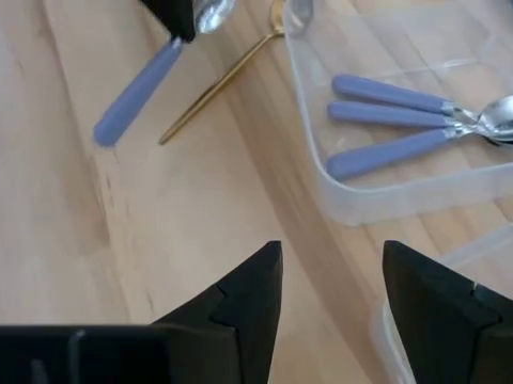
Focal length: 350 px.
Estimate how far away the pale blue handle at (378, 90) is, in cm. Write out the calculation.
True span ≈ 9.0 cm
Endpoints: (333, 82), (451, 105)
Span in pixels = sqrt((451 - 333)^2 + (105 - 82)^2) = 120 px
Depth = focal length * true span / span in pixels = 350 * 9.0 / 120 = 26.2 cm
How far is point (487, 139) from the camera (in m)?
0.251
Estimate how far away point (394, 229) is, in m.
0.233
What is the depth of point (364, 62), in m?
0.287
